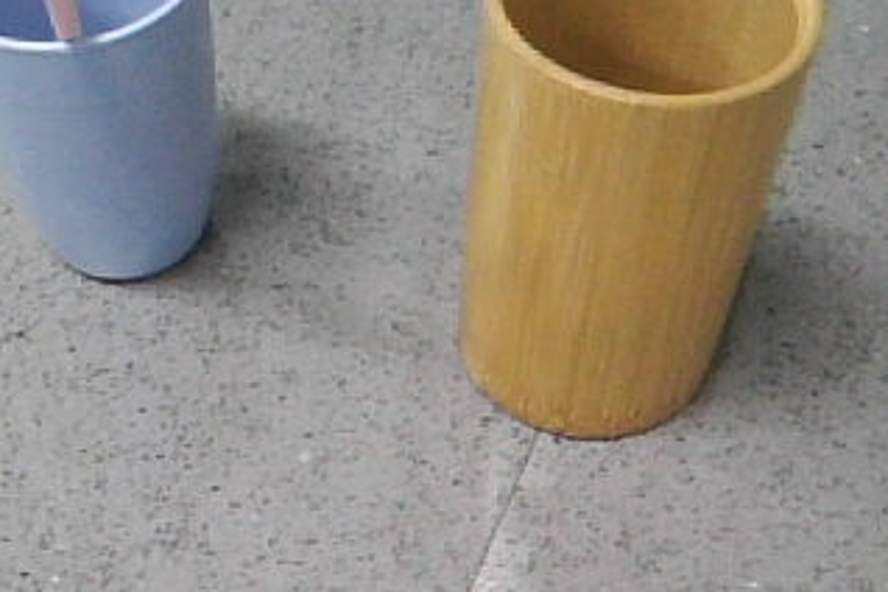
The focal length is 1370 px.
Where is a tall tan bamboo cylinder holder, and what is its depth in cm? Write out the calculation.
Location: (652, 32)
Opposite edges: (480, 119), (760, 212)
Apparent size = sqrt((760 - 480)^2 + (212 - 119)^2) = 295 px
Actual size ≈ 7.6 cm
Depth = focal length * actual size / apparent size = 1370 * 7.6 / 295 = 35.3 cm
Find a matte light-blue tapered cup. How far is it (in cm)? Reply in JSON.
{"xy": [99, 127], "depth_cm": 38.2}
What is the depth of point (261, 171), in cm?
48.3
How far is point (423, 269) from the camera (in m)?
0.456
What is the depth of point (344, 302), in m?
0.448
